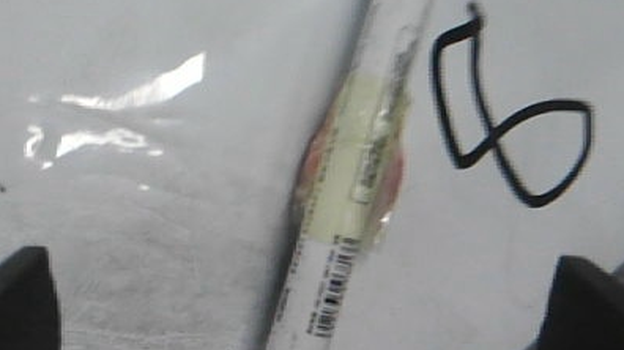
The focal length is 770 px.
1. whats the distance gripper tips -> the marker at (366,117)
8.0 cm.
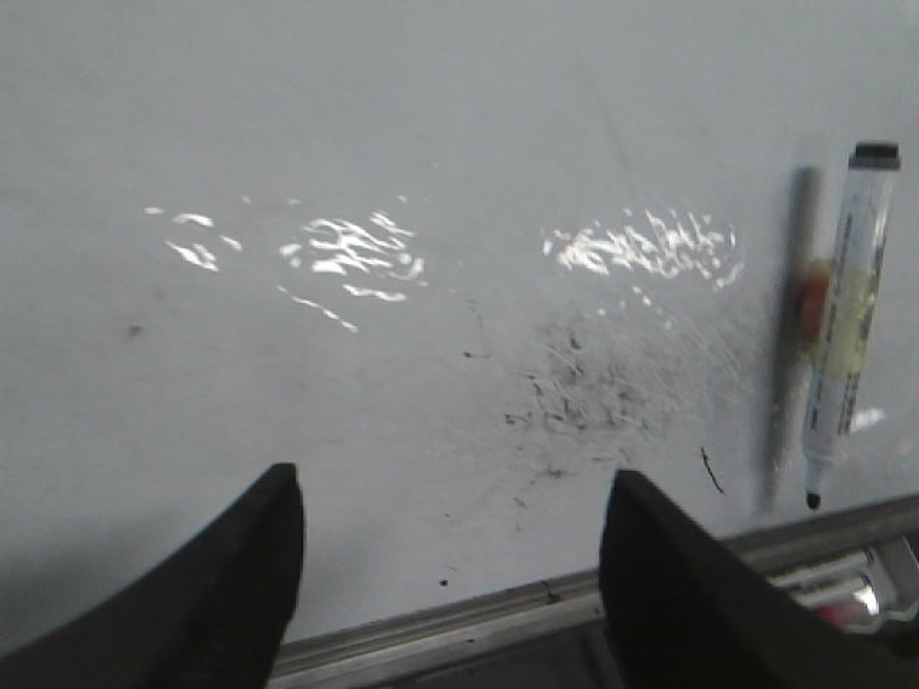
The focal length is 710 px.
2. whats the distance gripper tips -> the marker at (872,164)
20.7 cm.
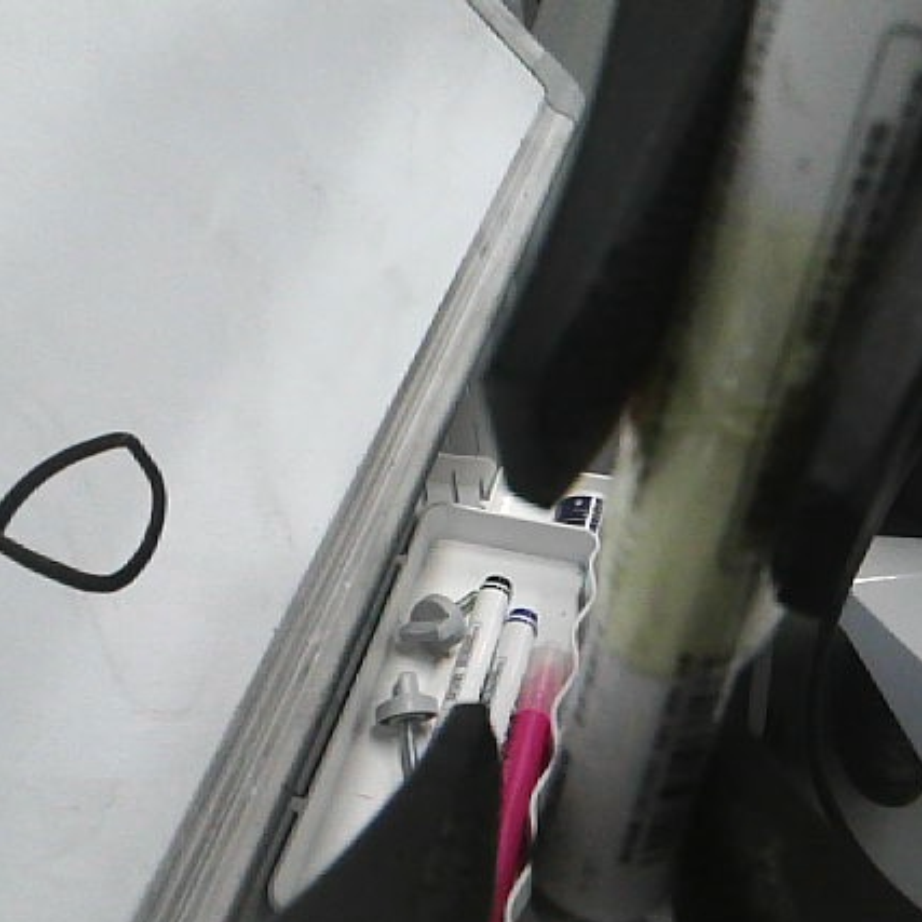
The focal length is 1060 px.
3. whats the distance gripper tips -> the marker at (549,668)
34.0 cm.
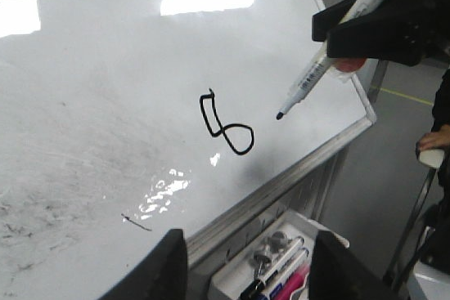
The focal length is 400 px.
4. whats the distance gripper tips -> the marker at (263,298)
38.1 cm.
